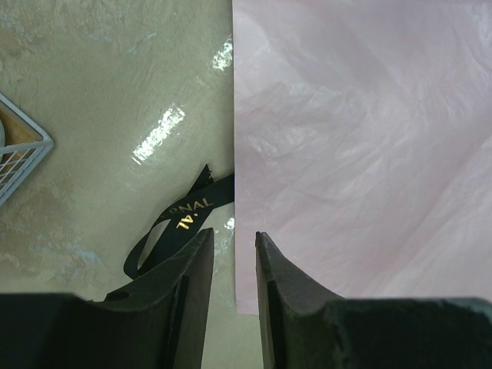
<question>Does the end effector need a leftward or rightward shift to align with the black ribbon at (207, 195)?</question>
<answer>left</answer>
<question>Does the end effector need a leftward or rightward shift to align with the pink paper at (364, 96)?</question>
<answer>right</answer>
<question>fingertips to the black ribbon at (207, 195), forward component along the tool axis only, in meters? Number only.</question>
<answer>0.074</answer>
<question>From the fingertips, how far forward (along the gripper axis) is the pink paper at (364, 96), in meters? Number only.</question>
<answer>0.118</answer>
